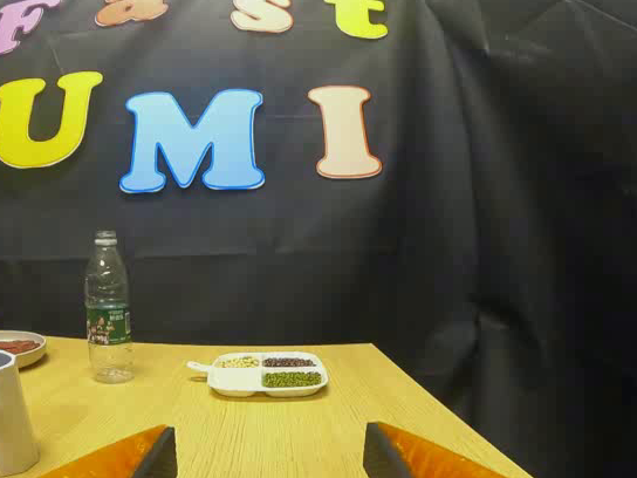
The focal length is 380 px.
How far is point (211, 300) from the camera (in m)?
0.846
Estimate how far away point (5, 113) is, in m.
0.771
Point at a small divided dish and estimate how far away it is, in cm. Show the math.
Pixel: (232, 380)
Edges: (206, 375), (327, 373)
Apparent size = √((327 − 206)² + (375 − 373)²) = 121 px
Physical size ≈ 14.8 cm
Depth = focal length × physical size ÷ apparent size = 380 × 14.8 ÷ 121 = 46.5 cm
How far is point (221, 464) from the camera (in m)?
0.272
